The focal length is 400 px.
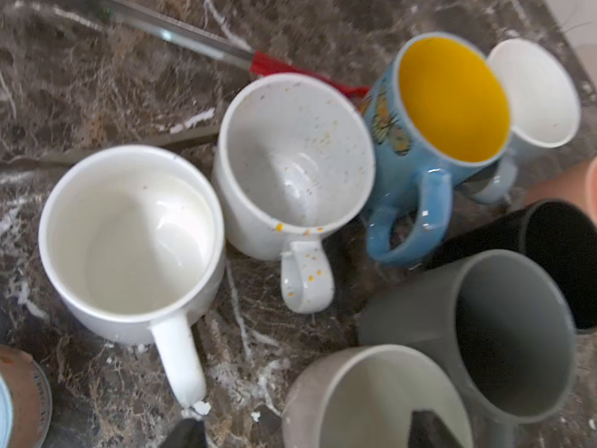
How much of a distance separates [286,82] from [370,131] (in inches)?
2.38

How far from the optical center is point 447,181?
226 mm

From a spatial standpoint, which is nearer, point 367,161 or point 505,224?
point 367,161

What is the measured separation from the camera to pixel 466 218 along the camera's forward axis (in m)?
0.36

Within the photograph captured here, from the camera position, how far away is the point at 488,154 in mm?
235

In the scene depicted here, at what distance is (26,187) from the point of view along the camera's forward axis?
26.3 cm

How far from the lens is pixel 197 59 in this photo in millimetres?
322

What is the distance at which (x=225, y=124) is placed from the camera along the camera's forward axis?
0.693ft

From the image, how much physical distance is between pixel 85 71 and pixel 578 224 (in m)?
0.36

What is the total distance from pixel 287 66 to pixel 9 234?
0.22 m

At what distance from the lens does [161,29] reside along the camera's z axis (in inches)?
12.21

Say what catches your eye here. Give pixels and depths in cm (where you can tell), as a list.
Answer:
- white mug [133, 234]
- grey mug [505, 336]: 25.0 cm

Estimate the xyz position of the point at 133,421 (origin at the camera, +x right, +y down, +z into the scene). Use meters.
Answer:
(-0.098, 0.109, 0.248)

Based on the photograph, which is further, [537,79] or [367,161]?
[537,79]

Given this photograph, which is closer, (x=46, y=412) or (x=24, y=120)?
(x=46, y=412)

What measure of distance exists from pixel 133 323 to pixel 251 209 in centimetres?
7.2

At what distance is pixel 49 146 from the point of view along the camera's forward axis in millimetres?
273

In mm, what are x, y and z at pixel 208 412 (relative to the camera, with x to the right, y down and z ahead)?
(-56, 110, 260)
